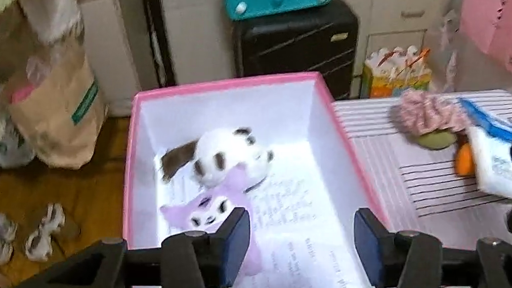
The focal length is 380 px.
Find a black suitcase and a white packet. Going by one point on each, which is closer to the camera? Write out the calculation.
Black suitcase: pixel (295, 46), depth ≈ 103.4 cm
White packet: pixel (503, 170), depth ≈ 41.3 cm
Compare the depths: 41.3 < 103.4
Closer: white packet
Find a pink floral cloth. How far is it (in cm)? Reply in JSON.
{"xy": [426, 114], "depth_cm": 45.5}
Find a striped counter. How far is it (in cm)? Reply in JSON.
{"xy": [444, 180], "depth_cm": 46.0}
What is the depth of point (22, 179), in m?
1.208
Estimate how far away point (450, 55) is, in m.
1.317
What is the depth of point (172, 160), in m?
0.436
